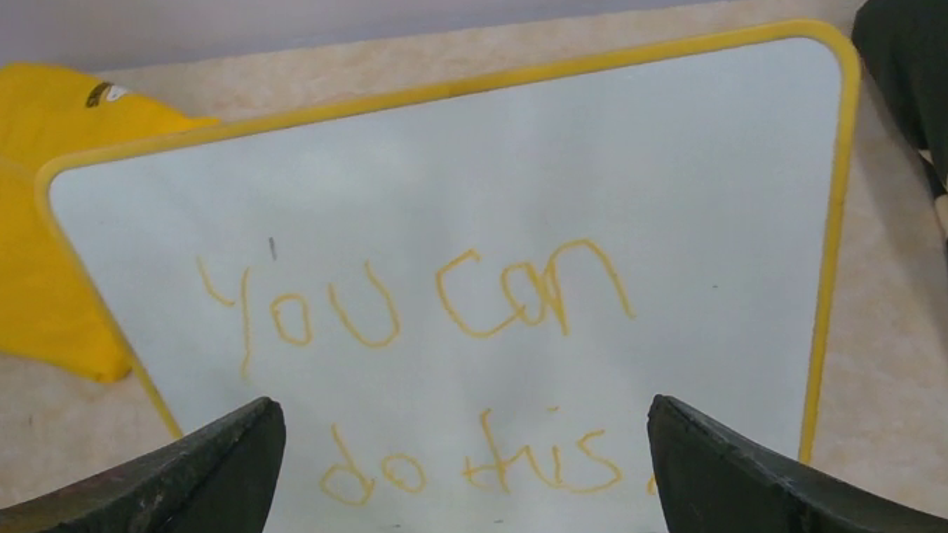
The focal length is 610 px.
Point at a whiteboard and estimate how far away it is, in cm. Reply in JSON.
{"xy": [463, 261], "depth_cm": 27.4}
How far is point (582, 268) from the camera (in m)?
0.271
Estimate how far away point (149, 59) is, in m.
0.649
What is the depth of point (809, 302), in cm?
27.0
